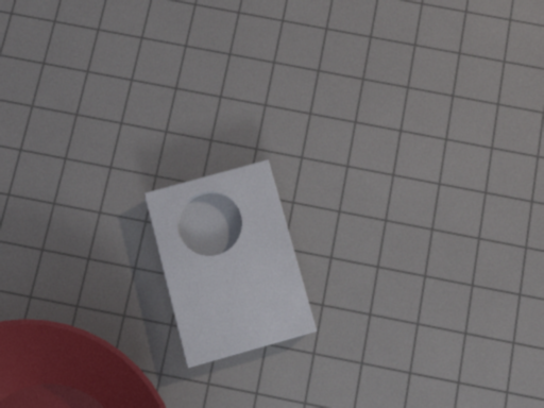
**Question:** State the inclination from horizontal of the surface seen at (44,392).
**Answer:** ~0 degrees.

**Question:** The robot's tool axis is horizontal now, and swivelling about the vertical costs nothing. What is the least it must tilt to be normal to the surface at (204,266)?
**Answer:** ~90 degrees.

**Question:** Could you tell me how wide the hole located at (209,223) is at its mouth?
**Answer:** ~3.1 cm.

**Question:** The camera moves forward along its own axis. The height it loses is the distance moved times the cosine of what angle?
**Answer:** ~8 degrees.

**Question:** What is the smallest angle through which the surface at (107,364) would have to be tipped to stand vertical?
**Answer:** ~45 degrees.

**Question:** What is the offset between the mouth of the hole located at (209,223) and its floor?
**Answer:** ~0.7 cm.

